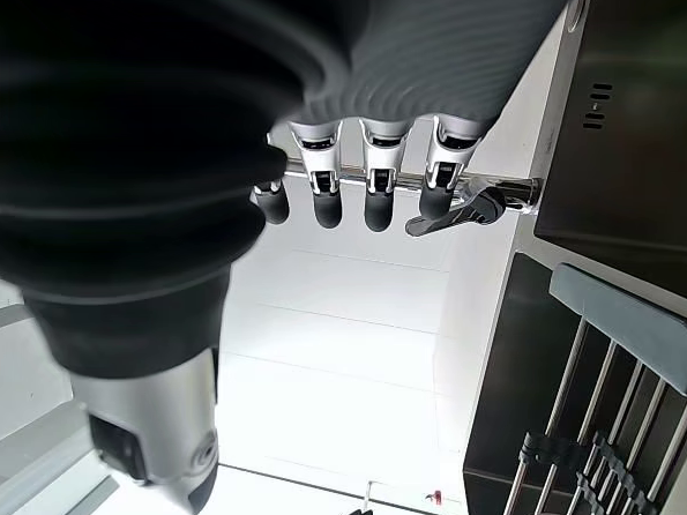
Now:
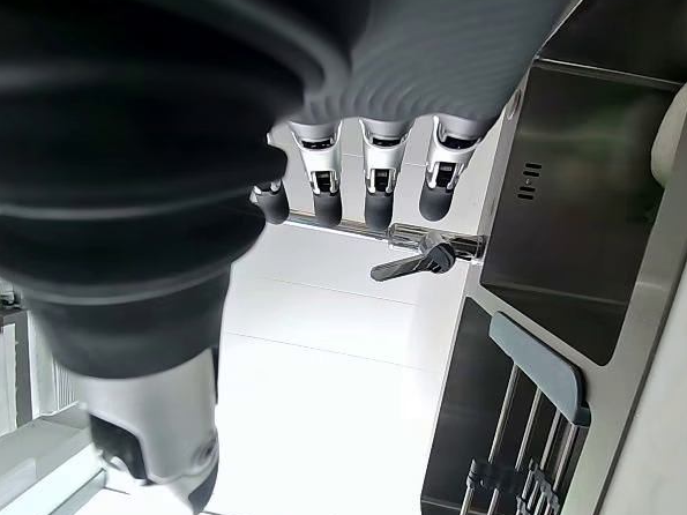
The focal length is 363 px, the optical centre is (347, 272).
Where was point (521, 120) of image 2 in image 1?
[585, 34]
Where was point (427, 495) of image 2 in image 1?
[471, 467]
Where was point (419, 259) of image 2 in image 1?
[460, 208]
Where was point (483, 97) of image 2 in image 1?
on the gripper
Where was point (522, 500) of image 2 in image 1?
[584, 477]
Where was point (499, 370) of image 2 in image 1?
[553, 334]
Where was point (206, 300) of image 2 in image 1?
on the gripper
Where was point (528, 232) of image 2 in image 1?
[594, 171]
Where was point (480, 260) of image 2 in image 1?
[534, 208]
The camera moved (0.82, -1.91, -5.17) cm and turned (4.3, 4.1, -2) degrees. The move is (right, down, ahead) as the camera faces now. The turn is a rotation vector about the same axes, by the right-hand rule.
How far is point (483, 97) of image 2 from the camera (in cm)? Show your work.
Match in image 1: it moves with the camera, so can't triangulate
Depth by eye ≈ 8.7 cm
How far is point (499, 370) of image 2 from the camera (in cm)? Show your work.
Match in image 1: (553, 334)
Lens distortion: small
Without the rotation = (553, 334) rotated by (-4.3, -4.1, 2) degrees = (520, 366)
Disparity in x = 520 − 499 = 21 px
Pixels from centre = 520 − 347 = 173 px
Depth = (focal length × move right − pixels from centre × move ahead) / disparity = (363 × 0.82 − 173 × (-5.17)) / 21 = (297.66 − (-894.41)) / 21 = 1192.07 / 21 = 56.8 cm
